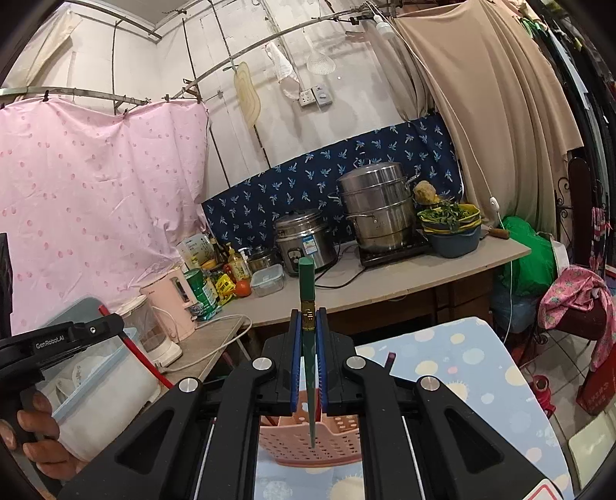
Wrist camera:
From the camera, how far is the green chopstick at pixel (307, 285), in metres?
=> 0.107
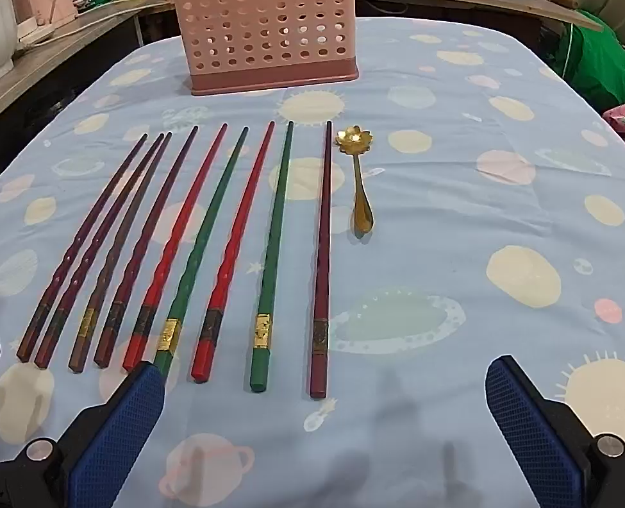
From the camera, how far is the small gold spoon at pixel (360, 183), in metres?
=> 0.274
